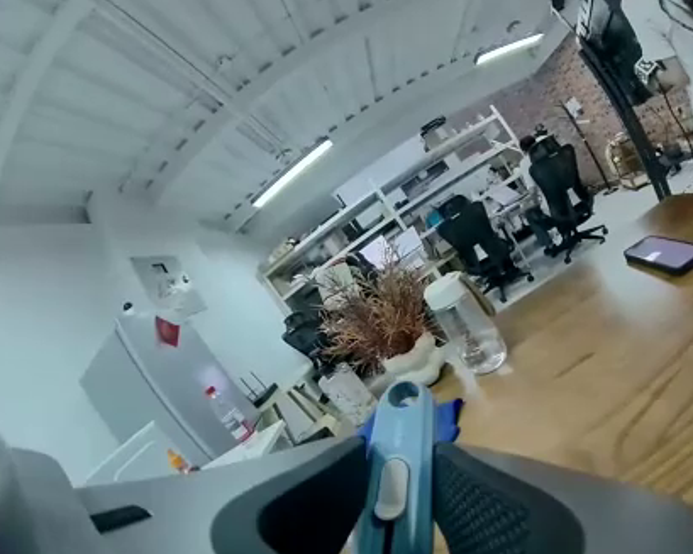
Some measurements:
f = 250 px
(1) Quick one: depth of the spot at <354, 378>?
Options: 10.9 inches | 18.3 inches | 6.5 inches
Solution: 18.3 inches
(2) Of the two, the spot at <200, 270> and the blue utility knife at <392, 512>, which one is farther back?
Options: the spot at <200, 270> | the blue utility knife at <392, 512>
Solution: the spot at <200, 270>
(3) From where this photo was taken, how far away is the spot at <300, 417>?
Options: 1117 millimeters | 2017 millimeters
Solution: 2017 millimeters
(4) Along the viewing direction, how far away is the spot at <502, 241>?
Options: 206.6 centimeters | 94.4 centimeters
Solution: 206.6 centimeters
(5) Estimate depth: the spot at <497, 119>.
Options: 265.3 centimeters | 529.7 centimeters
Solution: 265.3 centimeters
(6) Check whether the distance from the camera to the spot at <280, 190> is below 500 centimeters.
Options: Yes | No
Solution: Yes
